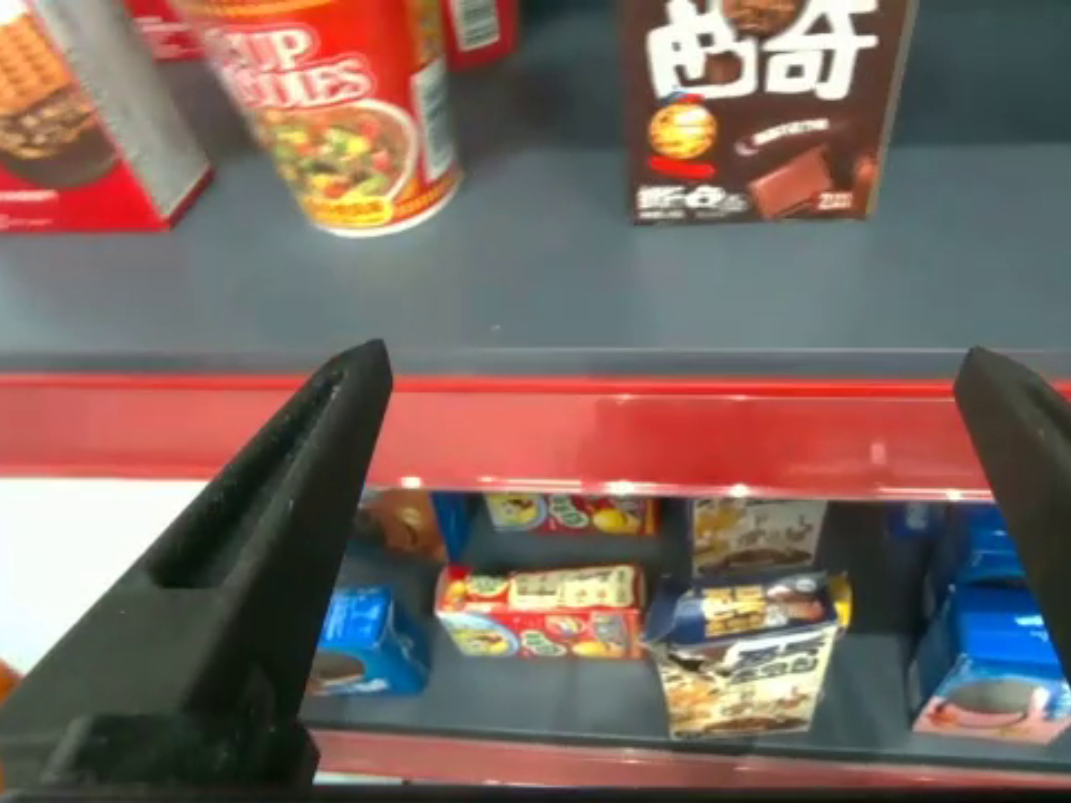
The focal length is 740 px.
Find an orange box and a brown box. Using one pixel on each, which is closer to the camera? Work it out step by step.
Orange box: pixel (534, 614), depth ≈ 47.6 cm
Brown box: pixel (761, 76), depth ≈ 21.5 cm
Depths: 21.5 < 47.6
Answer: brown box
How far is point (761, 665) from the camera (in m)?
0.42
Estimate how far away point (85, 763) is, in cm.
6.0
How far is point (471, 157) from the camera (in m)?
0.30
